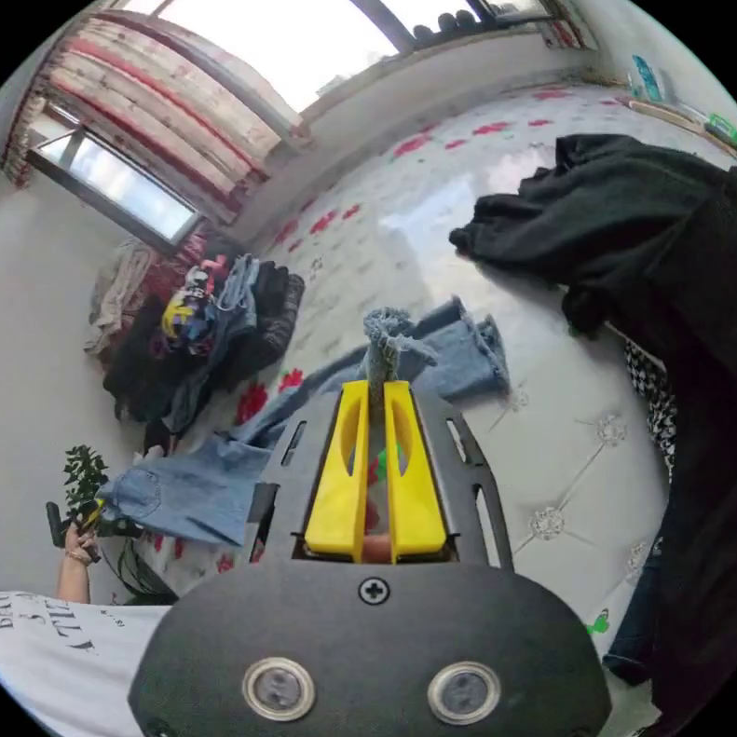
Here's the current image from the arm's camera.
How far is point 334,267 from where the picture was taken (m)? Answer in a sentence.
The distance from the camera to point 334,267 is 0.756 m.
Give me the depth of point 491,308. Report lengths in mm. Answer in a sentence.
The range from the camera to point 491,308 is 391 mm.
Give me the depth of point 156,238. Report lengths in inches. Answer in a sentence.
The range from the camera to point 156,238 is 48.2 in.
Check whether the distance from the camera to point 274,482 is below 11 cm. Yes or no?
Yes
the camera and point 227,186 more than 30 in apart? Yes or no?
Yes
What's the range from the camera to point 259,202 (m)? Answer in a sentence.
The camera is separated from point 259,202 by 1.458 m.
